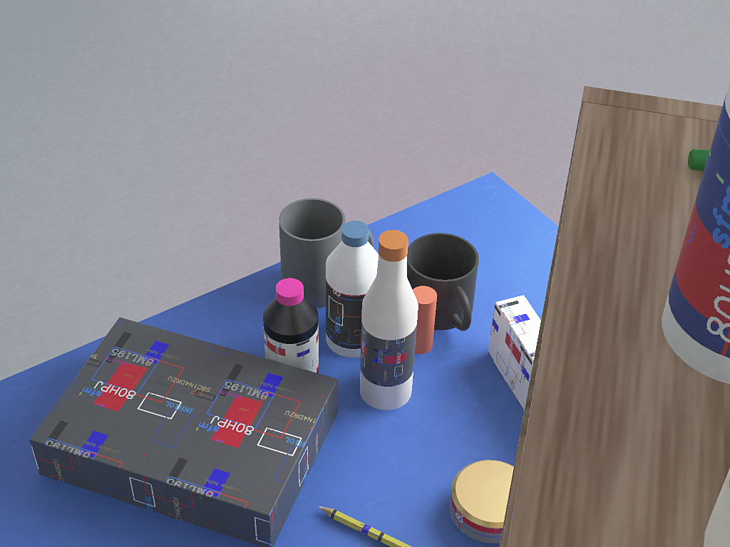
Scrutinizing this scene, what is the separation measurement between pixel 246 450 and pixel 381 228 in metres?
0.450

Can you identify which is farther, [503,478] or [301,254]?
[301,254]

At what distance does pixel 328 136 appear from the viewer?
2753 millimetres

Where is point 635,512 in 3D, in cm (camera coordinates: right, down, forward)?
(10.3, 9.1, 42.2)

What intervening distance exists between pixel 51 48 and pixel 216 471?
2.197 meters

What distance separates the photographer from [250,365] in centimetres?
121.9

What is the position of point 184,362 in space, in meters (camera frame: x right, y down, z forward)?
(-0.199, 0.099, 1.220)

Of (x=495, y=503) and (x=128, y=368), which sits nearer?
(x=495, y=503)

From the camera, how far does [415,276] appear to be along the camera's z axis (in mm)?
1308

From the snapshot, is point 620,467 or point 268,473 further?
point 268,473

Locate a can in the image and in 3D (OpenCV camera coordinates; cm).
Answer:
(481,499), at (11.9, 23.0, 112.5)

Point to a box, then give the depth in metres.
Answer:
(189, 430), 1.151 metres

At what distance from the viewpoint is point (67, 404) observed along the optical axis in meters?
1.173

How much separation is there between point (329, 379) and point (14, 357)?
1.182 m

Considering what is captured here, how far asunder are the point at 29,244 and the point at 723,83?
6.029 feet

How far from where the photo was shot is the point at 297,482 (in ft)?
3.772

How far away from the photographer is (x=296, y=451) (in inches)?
44.61

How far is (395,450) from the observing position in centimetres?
121.2

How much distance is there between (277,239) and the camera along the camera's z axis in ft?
8.085
